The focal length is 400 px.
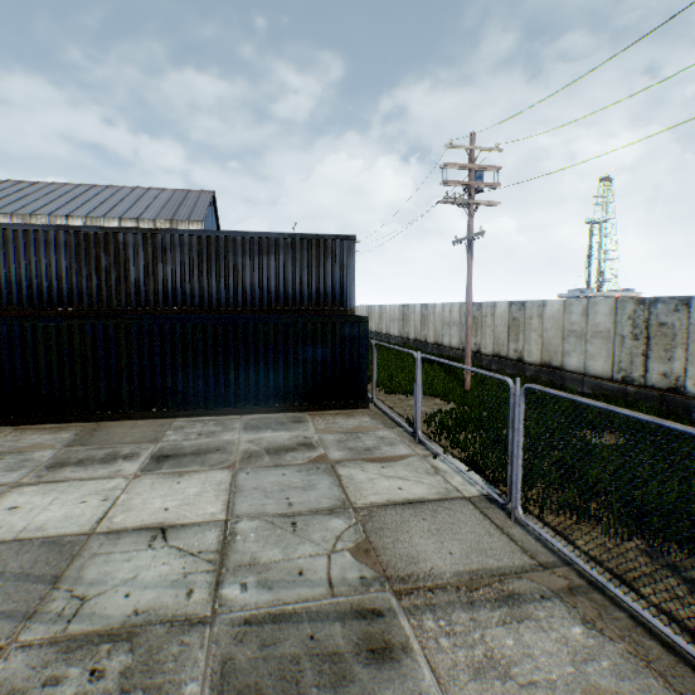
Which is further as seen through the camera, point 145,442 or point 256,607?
point 145,442

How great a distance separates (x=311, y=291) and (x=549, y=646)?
12.4 meters

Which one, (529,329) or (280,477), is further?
(529,329)

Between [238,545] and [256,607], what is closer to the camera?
[256,607]

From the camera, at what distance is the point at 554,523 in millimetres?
6627

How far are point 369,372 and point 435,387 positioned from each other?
4307mm

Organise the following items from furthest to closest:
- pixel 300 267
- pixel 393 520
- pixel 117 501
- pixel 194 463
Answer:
pixel 300 267, pixel 194 463, pixel 117 501, pixel 393 520

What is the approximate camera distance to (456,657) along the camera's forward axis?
3.85 m

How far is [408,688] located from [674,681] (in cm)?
233

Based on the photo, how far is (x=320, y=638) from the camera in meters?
4.03

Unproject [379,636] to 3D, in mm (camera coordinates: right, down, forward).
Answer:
(314, 2872, 4076)

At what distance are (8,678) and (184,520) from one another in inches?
106

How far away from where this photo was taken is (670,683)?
366 cm

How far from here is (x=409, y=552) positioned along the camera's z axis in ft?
18.0

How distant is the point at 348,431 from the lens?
10746 mm

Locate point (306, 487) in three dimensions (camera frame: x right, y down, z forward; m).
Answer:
(-0.75, 2.55, 7.35)

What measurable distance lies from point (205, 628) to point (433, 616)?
2367 millimetres

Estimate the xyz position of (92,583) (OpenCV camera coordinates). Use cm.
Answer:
(-302, 279, 473)

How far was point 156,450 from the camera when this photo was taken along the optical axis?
9.18m

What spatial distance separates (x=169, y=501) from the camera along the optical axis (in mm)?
6755

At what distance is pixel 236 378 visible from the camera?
12151 millimetres

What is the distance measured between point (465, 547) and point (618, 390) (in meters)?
11.8

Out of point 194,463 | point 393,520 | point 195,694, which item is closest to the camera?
point 195,694
